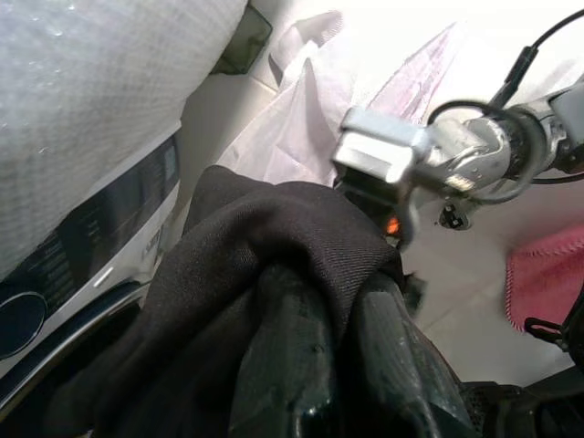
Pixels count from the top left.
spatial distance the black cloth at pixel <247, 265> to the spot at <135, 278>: 0.474 m
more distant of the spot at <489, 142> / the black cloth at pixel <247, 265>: the spot at <489, 142>
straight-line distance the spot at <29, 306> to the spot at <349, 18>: 0.414 m
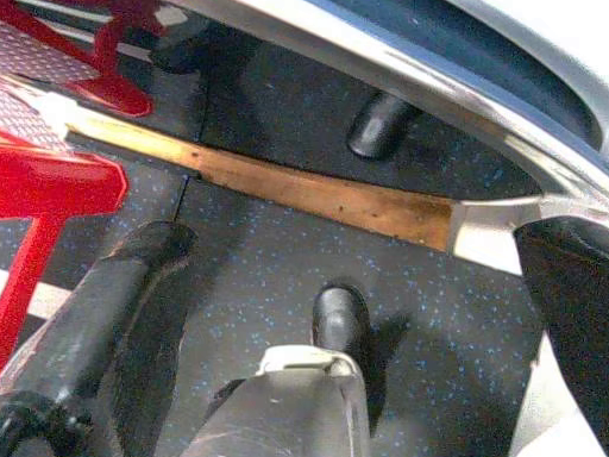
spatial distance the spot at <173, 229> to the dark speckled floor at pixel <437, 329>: 0.579 m
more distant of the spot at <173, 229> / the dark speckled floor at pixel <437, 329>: the dark speckled floor at pixel <437, 329>
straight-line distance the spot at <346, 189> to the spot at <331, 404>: 0.491 m
